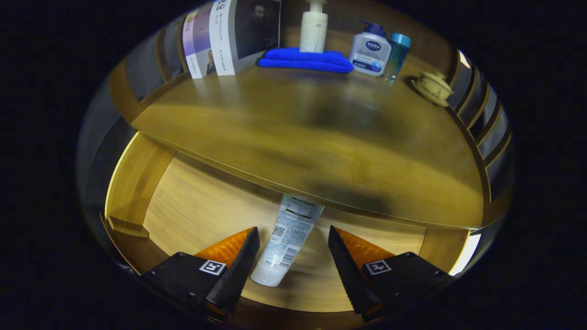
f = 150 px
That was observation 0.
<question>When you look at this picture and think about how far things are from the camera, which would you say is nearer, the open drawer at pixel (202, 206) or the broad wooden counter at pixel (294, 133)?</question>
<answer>The broad wooden counter</answer>
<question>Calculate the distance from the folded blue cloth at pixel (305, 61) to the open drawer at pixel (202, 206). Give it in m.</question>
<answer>0.276 m</answer>
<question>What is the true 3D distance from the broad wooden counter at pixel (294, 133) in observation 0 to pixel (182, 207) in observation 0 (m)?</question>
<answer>0.216 m</answer>
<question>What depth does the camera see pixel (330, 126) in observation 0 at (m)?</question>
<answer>0.106 m</answer>
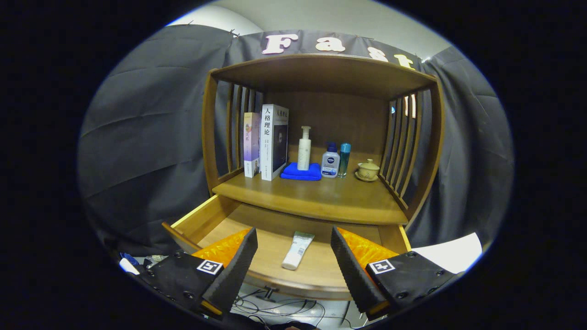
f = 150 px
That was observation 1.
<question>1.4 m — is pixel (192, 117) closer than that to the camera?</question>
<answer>Yes</answer>
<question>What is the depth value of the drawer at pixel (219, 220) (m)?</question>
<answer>0.392 m</answer>
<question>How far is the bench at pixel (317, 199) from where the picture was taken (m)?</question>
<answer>0.378 m</answer>
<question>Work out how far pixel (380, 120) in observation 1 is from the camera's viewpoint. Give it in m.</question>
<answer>0.514 m</answer>
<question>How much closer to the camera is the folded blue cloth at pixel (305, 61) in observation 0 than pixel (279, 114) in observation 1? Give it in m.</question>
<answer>0.300 m</answer>
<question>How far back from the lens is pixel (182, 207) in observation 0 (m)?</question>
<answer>0.180 m</answer>
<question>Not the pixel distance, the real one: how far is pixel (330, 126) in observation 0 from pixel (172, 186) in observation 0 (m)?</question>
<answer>0.263 m</answer>
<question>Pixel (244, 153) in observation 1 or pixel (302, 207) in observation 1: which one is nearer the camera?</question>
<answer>Pixel (302, 207) in observation 1</answer>
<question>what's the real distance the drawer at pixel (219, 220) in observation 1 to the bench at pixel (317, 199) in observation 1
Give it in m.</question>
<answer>0.297 m</answer>
